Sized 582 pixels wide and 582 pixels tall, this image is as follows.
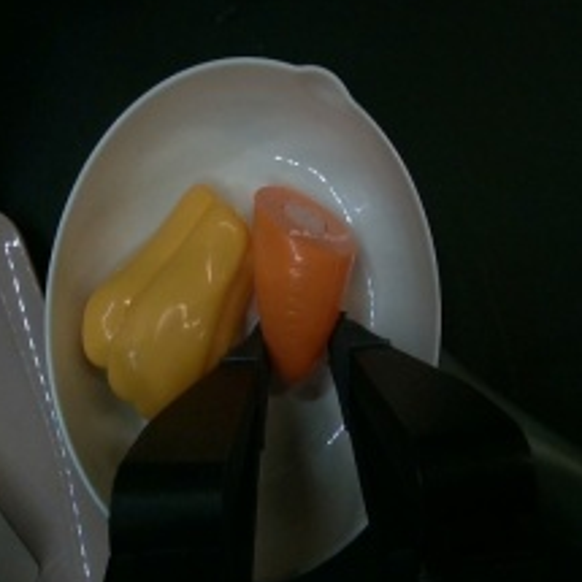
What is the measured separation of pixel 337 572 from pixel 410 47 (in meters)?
0.153

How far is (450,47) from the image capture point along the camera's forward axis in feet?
0.547

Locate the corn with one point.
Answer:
(169, 307)

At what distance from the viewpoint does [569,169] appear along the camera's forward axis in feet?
0.540

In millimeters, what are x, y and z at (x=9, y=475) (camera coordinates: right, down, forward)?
(-102, 50, 154)

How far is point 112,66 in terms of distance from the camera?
0.165 metres

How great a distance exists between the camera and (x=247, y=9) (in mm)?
167

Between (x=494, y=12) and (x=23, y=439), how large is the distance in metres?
0.220

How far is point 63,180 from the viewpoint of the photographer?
16.2cm

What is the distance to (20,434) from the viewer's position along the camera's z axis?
15.5 centimetres

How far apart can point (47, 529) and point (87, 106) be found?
11.9 centimetres

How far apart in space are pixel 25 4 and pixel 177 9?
0.200 ft

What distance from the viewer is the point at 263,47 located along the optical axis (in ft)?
0.544

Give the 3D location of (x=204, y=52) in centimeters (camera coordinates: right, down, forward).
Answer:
(-3.4, -7.1, 16.6)

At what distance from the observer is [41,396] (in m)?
0.150
